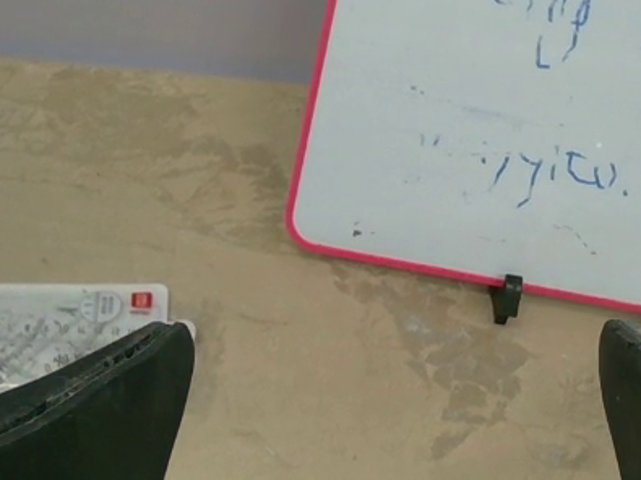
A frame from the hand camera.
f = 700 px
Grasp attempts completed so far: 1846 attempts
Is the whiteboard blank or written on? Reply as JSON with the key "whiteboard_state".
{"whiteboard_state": "written on"}
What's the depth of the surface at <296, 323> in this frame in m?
0.499 m
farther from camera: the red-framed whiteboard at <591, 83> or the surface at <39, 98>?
the surface at <39, 98>
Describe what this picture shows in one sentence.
A whiteboard with a pinkish-red edge and blue handwriting lies on a worn tan surface, with a white printed item bearing a red square at the left and dark gripper fingers at the lower corners.
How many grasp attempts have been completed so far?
1846 attempts
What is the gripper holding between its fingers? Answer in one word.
Nothing
